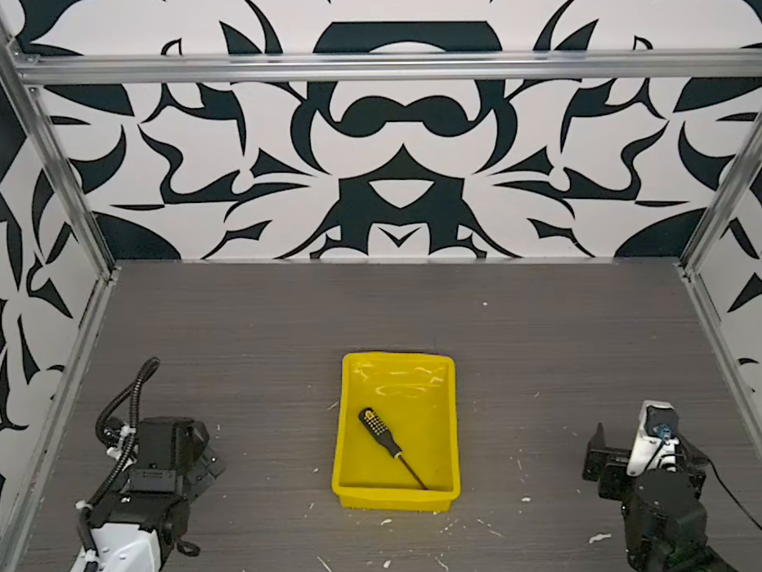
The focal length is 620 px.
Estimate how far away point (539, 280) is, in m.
1.234
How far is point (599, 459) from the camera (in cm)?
77.5
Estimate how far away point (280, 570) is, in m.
0.857
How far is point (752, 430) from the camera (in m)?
1.040
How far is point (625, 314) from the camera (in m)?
1.198
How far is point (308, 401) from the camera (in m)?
1.040
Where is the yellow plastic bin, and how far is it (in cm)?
(396, 448), 95.9 cm
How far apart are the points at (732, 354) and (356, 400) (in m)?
0.713
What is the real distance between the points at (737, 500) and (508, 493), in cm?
30.9
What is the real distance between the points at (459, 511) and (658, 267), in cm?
68.9
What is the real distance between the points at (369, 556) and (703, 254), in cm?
89.1
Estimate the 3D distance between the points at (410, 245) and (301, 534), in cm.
61.5
